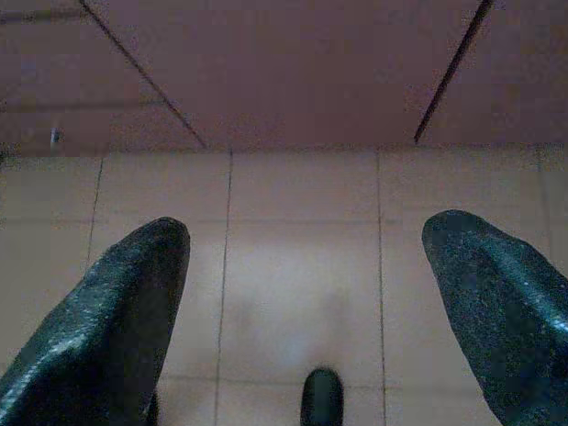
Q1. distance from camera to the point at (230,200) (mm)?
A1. Roughly 759 mm.

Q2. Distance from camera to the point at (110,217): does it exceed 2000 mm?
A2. No.

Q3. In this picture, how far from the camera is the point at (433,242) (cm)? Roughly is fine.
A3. Roughly 10 cm.

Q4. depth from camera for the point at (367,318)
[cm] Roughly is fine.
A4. Roughly 67 cm.

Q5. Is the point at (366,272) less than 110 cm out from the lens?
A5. Yes.

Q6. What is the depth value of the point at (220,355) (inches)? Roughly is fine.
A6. Roughly 27 in.

